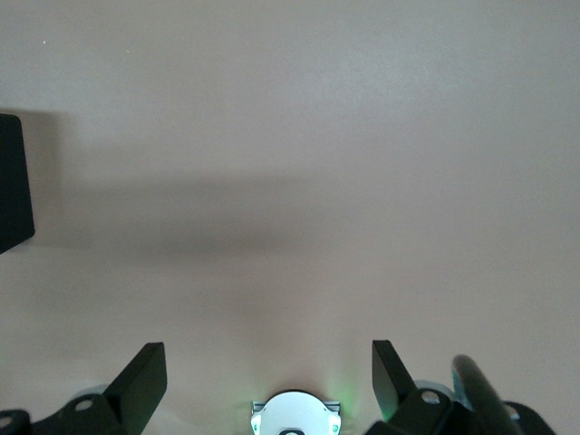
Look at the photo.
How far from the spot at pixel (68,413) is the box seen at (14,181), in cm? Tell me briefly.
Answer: Just about 65.3 cm.
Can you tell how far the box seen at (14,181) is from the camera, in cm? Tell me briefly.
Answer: Maybe 59.4 cm.
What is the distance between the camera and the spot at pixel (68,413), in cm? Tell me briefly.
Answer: It's 10.1 cm away.
